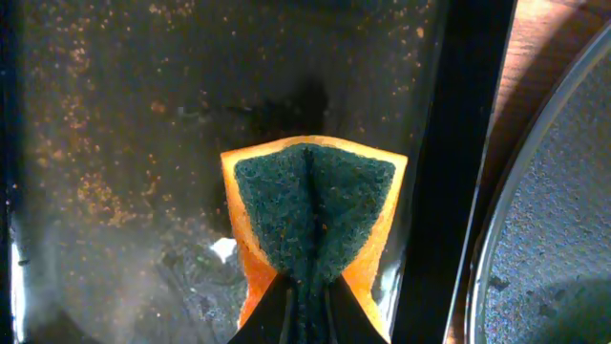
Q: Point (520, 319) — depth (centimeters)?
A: It's 16.9 centimeters away.
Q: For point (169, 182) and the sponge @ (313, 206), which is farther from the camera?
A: The more distant is point (169, 182).
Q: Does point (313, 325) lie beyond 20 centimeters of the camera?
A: No
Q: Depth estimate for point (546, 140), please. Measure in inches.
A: Looks like 6.0 inches.
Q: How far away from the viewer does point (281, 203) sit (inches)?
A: I'd say 3.4 inches.
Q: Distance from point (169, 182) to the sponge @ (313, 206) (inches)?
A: My estimate is 3.1 inches.
